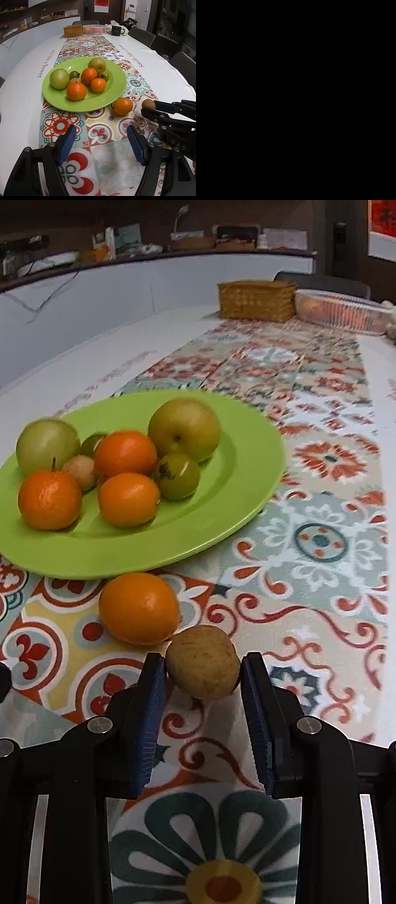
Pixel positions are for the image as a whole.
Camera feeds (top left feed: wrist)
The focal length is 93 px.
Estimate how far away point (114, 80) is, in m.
0.229
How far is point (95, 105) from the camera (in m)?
0.171
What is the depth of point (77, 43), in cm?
46.7
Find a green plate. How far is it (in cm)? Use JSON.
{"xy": [111, 96], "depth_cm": 18.7}
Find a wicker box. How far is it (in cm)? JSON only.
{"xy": [72, 30], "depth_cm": 56.5}
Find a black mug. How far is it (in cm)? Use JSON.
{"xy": [117, 30], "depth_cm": 61.4}
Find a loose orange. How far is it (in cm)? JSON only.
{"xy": [123, 105], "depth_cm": 16.5}
